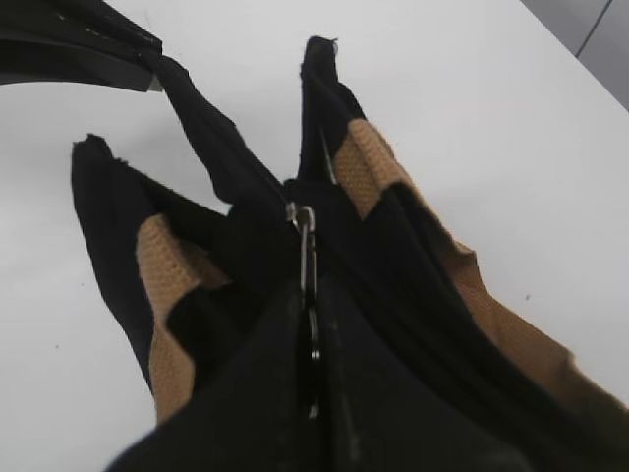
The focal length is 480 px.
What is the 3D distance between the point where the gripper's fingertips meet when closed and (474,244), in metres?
0.266

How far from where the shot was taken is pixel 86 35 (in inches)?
8.57

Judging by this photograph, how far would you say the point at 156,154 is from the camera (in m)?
0.400

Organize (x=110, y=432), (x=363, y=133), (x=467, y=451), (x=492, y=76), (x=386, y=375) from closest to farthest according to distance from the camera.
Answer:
1. (x=467, y=451)
2. (x=386, y=375)
3. (x=363, y=133)
4. (x=110, y=432)
5. (x=492, y=76)

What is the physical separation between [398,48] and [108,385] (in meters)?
0.366

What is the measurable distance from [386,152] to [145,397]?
0.233 metres

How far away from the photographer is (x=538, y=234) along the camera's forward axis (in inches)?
14.18

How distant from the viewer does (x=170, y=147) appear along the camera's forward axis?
15.89 inches

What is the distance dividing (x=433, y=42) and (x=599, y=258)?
9.30 inches

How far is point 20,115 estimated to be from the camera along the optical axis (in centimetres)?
41.9

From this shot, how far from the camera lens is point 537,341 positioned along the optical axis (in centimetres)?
31.6

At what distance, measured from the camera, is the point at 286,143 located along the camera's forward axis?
0.406 metres

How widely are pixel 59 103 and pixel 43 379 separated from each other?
232 mm

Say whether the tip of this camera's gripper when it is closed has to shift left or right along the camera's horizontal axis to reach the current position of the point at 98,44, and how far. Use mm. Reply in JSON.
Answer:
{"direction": "left", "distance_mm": 97}

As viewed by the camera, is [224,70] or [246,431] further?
[224,70]

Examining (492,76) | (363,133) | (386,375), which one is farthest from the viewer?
(492,76)

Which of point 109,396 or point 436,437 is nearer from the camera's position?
point 436,437

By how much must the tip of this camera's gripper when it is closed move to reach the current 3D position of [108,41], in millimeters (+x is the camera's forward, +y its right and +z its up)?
(100, -93, 106)

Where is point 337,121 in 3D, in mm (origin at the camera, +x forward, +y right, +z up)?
(216, 9, 43)

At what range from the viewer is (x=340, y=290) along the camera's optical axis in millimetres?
111

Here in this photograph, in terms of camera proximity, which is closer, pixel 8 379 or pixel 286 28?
pixel 8 379

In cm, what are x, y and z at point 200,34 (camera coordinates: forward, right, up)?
(45.7, -11.0, 17.3)

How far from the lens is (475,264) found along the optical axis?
13.51 inches

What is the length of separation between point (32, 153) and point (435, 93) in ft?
1.132

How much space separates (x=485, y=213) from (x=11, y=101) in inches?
16.19

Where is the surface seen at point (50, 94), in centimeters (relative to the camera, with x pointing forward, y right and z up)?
(42.7, -23.4, 10.8)

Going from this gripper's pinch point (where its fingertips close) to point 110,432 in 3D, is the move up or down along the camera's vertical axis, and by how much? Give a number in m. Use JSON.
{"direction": "down", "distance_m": 0.112}
